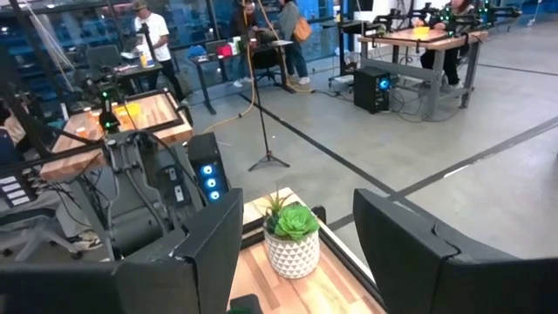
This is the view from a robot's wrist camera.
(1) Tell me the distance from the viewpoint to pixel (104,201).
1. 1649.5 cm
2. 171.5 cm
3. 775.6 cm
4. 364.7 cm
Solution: 2.
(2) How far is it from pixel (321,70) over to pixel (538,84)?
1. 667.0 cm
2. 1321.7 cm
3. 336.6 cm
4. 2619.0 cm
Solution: 3.
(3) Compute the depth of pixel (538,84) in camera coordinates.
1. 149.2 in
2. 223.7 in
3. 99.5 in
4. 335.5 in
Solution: 1.
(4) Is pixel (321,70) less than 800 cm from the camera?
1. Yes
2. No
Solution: 1.
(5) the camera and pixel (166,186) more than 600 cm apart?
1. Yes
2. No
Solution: 2.
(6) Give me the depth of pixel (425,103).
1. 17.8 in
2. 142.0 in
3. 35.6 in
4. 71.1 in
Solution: 2.
